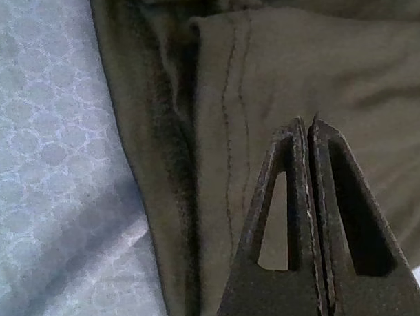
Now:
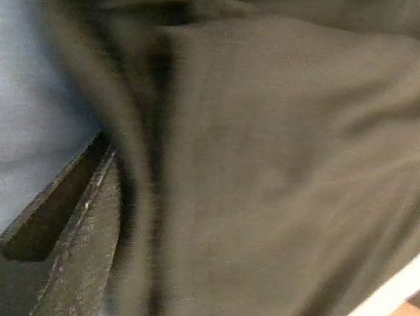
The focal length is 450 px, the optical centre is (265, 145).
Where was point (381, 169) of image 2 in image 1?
[402, 147]
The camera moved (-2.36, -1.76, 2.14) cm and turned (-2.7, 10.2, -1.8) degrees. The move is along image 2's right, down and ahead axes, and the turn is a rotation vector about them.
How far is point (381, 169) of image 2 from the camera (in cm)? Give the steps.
Match in image 1: (402, 147)
Lens distortion: small
Without the rotation = (402, 147) rotated by (2.7, -10.2, 1.8) degrees = (318, 129)
Disparity in x = 318 - 381 = -63 px
Pixels from centre = 318 - 265 = 53 px
Depth = (focal length * move right - pixels from centre * move ahead) / disparity = (450 * (-2.36) - 53 * 2.14) / (-63) = (-1062 - 113.42) / (-63) = -1175.42 / (-63) = 18.7 cm
